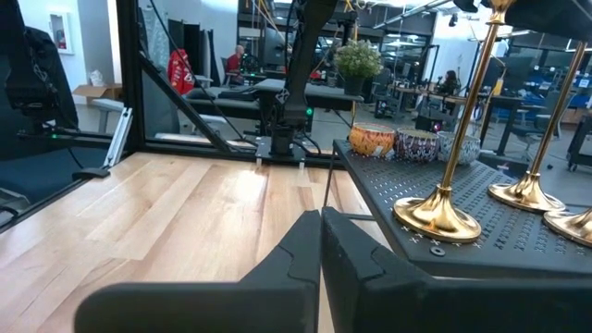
Query: How far into the scene is the surface at <506, 104>, counting from the camera?
[a] 232.1 cm [b] 335.6 cm [c] 160.5 cm [d] 111.0 cm
Result: [b] 335.6 cm
Query: Depth reading at the surface at <229, 220>?
[a] 22.5 cm [b] 47.8 cm
Result: [b] 47.8 cm
Query: Let me check the distance from the surface at <447, 146> to the surface at <38, 237>.
[a] 57.2 cm [b] 28.0 cm
Result: [a] 57.2 cm
Query: I need to know which is nearer the camera, the surface at <38, 237> or the surface at <437, 55>.
[a] the surface at <38, 237> [b] the surface at <437, 55>
Result: [a] the surface at <38, 237>
Query: Depth reading at the surface at <119, 173>?
[a] 35.4 cm [b] 61.2 cm
Result: [b] 61.2 cm
Query: what is distance between the surface at <119, 173> and the surface at <137, 195>
[a] 12.5 cm [b] 25.1 cm [c] 50.4 cm
Result: [a] 12.5 cm
Query: What depth would a depth sensor at the camera report for the surface at <447, 146>?
[a] 71.6 cm [b] 26.2 cm [c] 43.3 cm [d] 15.8 cm
Result: [c] 43.3 cm
